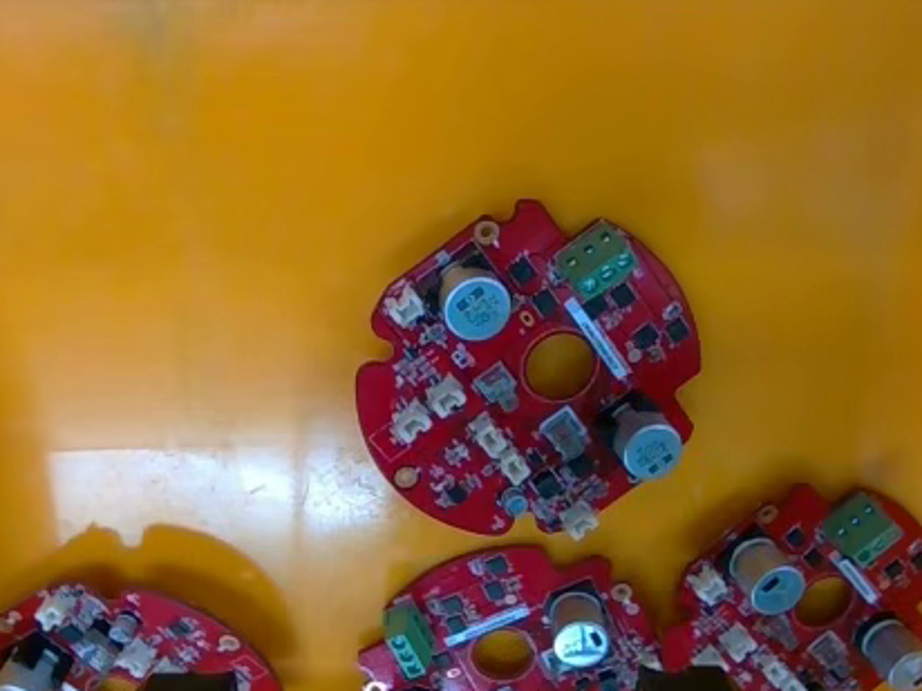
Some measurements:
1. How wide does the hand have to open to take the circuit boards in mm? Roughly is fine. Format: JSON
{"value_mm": 90}
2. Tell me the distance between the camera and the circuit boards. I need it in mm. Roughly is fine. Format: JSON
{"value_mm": 230}
